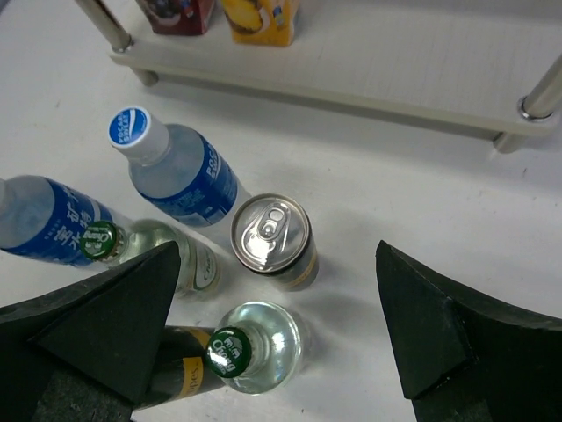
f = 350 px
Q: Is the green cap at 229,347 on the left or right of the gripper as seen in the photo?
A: left
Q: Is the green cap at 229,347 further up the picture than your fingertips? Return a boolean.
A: false
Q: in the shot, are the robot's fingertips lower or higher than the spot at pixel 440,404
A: higher
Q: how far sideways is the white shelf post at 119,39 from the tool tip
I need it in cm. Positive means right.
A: -20.0
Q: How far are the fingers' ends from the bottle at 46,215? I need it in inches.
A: 7.7
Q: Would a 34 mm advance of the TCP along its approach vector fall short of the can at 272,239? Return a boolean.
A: true
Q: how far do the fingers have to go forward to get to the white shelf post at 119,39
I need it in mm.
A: 338
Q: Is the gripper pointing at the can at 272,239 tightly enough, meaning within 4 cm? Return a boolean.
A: false
